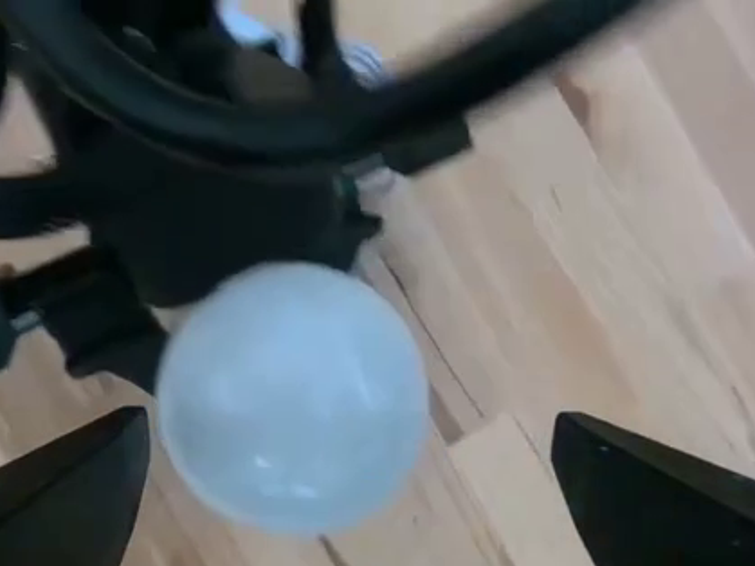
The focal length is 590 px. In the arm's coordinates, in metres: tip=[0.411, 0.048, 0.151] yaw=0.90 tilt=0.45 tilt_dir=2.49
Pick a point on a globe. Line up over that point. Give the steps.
Globe: pixel (294, 397)
Spot straight below the gripper: (355, 425)
Gap right in the image ≈ -0.012 m
Gap up in the image ≈ 0.006 m
Image right, in the arm's axes = (cos(yaw), sin(yaw)) = (cos(0.90), sin(0.90)) = (0.622, 0.783)
Image up, in the arm's axes = (-sin(yaw), cos(yaw)) = (-0.783, 0.622)
Move = gap right × image right + gap up × image up = -0.012 × (0.622, 0.783) + 0.006 × (-0.783, 0.622) = (-0.012, -0.006) m
New position = tip + move = (0.411, 0.048) + (-0.012, -0.006) = (0.399, 0.042) m
Distance to move = √((-0.012)² + (-0.006)²) = 0.013 m
Lined up to begin with (within 0.02 m)? 0.013 < 0.02, so yes
